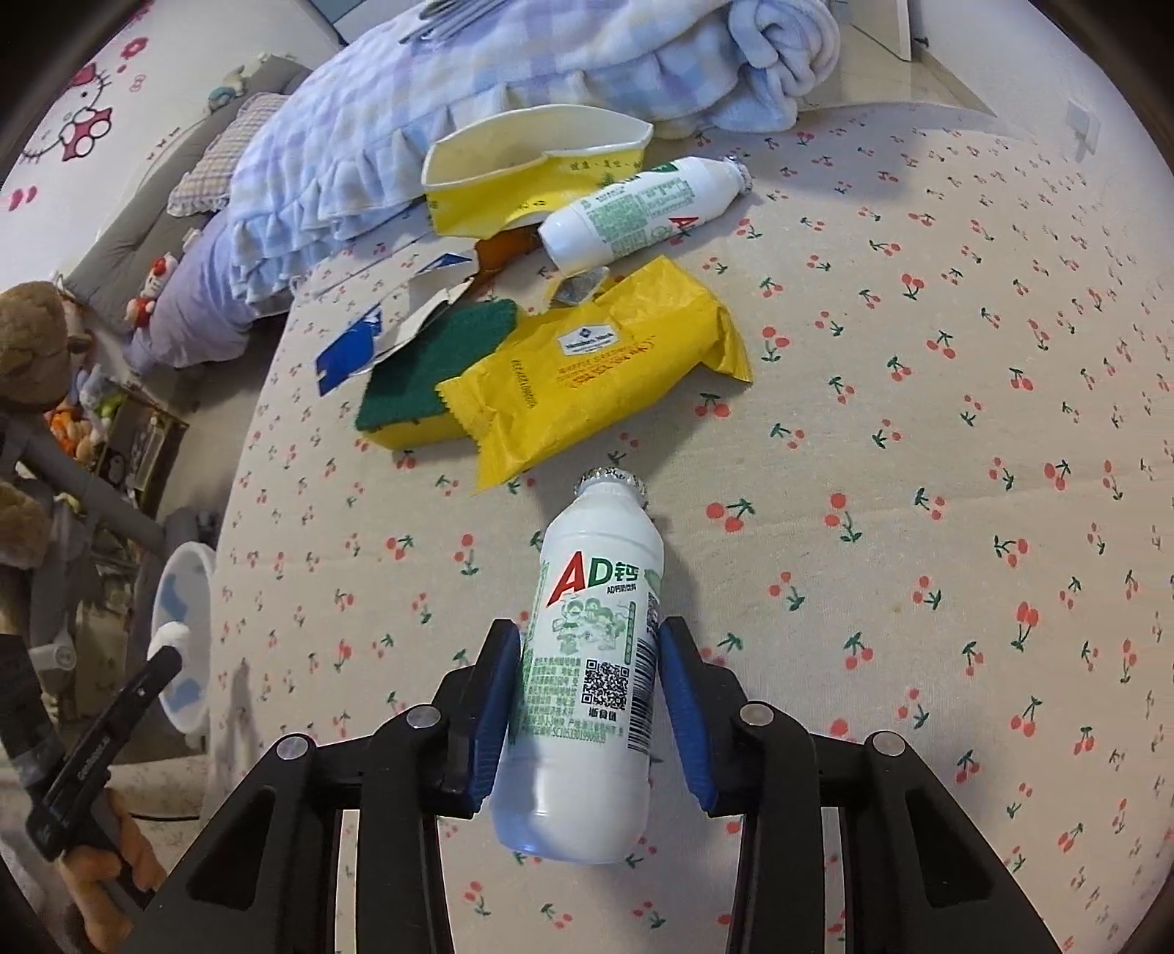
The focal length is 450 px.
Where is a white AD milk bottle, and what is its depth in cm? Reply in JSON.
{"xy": [572, 773], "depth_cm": 8.6}
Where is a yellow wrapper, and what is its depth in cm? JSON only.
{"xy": [588, 365], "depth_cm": 16.6}
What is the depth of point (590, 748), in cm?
9.0
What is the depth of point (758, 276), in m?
0.18
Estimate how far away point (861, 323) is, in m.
0.16
